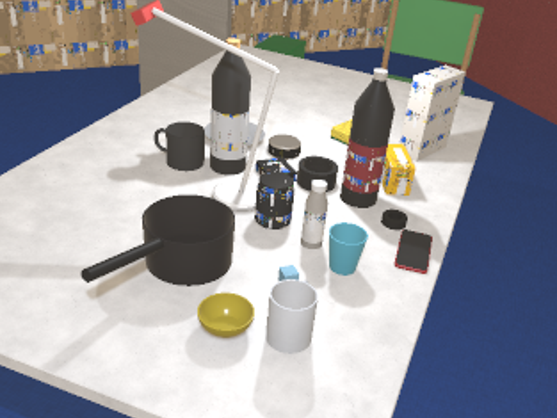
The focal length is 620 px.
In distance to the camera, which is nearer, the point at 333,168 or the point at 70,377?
the point at 70,377

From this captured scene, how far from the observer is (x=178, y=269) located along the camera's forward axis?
1118 mm

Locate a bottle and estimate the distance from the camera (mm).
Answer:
(367, 143), 1342 mm

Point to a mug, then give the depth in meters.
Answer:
(290, 324), 0.977 meters

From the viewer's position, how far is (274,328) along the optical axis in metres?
0.995

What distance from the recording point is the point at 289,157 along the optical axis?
1.595 metres

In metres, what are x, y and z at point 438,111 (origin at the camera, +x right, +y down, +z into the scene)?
(0.423, -0.257, 1.622)

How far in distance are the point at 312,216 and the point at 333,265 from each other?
10.9 cm

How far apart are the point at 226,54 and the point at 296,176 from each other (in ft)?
1.072

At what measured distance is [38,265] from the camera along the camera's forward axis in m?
1.155

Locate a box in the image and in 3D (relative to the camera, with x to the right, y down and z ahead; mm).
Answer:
(397, 171), at (284, -89, 1458)

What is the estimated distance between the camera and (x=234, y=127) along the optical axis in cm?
144.2

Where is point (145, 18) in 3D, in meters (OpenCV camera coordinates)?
(-0.252, -0.362, 1.212)

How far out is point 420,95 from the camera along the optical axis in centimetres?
158.0

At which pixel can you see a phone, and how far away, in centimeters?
(413, 251), 127.8 centimeters

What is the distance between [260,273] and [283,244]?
110 millimetres

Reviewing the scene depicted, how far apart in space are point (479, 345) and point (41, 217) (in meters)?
1.539

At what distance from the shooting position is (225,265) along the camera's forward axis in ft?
3.820

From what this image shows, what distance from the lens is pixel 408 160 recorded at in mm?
1484
